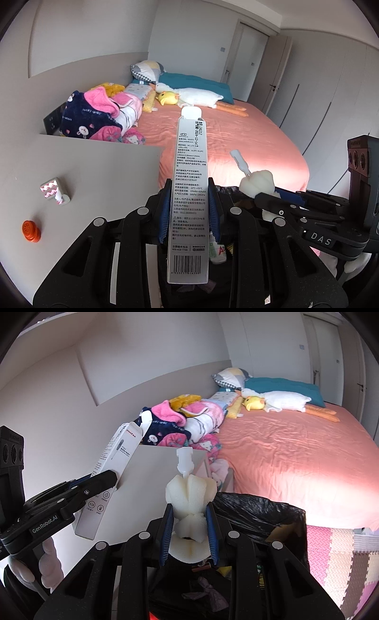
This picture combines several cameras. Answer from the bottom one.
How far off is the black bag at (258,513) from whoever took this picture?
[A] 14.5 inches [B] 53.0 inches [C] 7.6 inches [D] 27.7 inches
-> A
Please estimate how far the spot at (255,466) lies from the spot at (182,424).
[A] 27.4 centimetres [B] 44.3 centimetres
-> B
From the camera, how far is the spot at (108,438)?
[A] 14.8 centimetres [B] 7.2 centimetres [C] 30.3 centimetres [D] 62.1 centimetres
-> D
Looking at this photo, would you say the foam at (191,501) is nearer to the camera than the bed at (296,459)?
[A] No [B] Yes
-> B
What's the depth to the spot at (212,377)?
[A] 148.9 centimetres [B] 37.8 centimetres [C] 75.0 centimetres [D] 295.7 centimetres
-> A
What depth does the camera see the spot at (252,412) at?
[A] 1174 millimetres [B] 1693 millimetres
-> A
